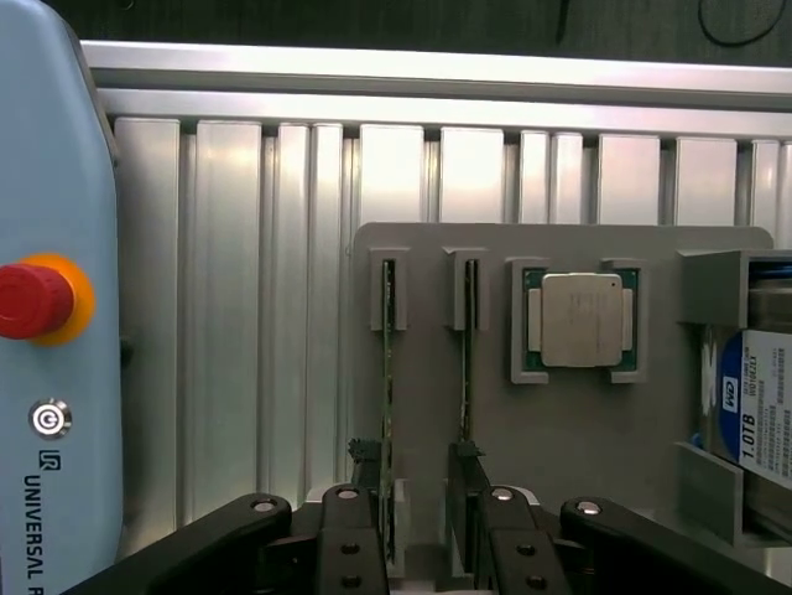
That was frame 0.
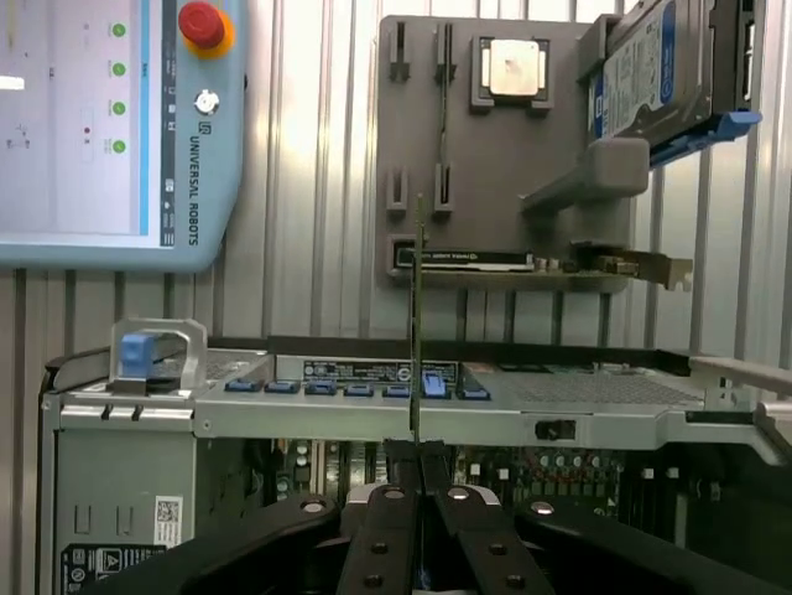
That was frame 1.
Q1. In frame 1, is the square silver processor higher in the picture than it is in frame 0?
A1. yes

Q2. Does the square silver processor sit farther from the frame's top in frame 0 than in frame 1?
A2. yes

